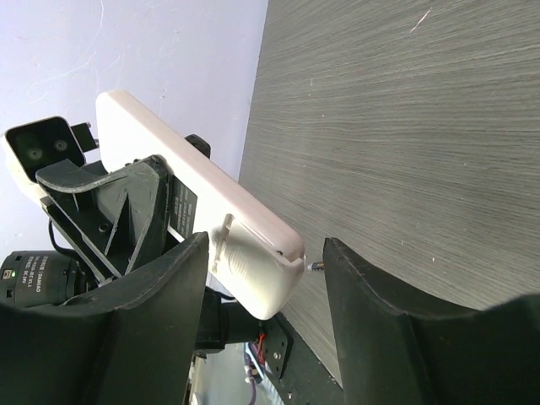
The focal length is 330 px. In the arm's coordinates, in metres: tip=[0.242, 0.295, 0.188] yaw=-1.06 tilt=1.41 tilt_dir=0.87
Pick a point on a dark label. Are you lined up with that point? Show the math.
Dark label: pixel (181, 212)
Going straight down, the gripper lands at: (265, 242)
Error right in the image ≈ -0.023 m
Error up in the image ≈ 0.015 m
Image right, in the arm's axes = (cos(yaw), sin(yaw)) = (cos(-1.06), sin(-1.06)) = (0.489, -0.872)
Image up, in the arm's axes = (-sin(yaw), cos(yaw)) = (0.872, 0.489)
Move = error right * image right + error up * image up = -0.023 * (0.489, -0.872) + 0.015 * (0.872, 0.489) = (0.002, 0.027) m
Target = tip + move = (0.242, 0.295) + (0.002, 0.027) = (0.244, 0.322) m
Length of the move = sqrt(0.002^2 + 0.027^2) = 0.027 m
Lined up (within 0.02 m)? 0.027 >= 0.02, so no
